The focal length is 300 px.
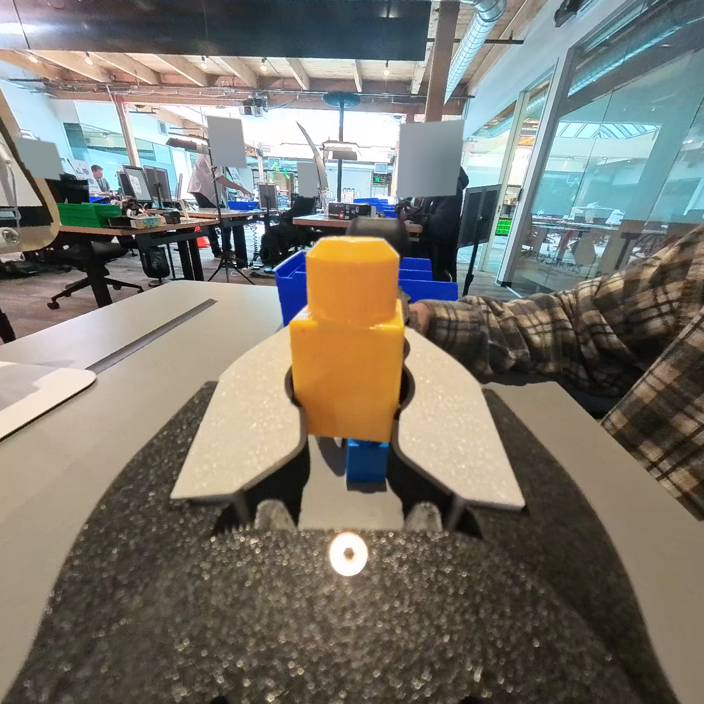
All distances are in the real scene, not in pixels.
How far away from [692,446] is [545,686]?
377mm

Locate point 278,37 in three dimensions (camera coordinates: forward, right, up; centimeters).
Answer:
(327.2, -81.4, 348.7)

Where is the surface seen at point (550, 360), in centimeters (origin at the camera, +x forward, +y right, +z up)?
(39.3, 26.5, -1.2)

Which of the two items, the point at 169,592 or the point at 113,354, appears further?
the point at 113,354

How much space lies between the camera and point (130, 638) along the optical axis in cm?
4.0

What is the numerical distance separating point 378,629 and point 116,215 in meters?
2.684

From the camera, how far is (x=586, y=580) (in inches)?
1.99

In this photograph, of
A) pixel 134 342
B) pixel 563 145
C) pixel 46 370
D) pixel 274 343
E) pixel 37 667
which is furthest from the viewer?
pixel 563 145

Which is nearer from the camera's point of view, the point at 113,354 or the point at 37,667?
the point at 37,667

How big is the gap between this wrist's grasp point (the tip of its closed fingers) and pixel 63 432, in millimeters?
301

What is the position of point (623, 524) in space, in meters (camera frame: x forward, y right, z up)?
(0.216, 0.199, -0.127)

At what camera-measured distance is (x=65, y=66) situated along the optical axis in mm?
4988

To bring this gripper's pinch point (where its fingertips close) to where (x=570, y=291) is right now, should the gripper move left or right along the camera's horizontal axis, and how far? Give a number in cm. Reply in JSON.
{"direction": "right", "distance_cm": 30.6}

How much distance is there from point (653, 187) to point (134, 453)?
3.647 metres

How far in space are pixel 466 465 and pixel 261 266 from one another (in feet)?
15.304

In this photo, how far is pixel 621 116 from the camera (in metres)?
2.650

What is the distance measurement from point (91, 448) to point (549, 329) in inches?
20.41

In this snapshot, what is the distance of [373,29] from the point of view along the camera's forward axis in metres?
3.183

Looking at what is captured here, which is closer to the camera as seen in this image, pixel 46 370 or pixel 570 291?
pixel 46 370

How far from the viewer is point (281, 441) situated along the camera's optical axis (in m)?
0.073

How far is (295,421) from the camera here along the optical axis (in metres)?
0.079

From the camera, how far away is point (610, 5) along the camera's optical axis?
7.970 ft

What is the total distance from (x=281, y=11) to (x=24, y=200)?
14.828ft

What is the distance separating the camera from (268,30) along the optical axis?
3.250m

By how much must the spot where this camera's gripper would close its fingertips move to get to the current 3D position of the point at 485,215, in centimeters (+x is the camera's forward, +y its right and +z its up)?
(152.8, 75.5, 76.5)

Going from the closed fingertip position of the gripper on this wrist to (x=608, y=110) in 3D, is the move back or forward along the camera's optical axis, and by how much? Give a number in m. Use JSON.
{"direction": "forward", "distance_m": 2.622}

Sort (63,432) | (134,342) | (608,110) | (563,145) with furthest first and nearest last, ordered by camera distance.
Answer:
(563,145), (608,110), (134,342), (63,432)
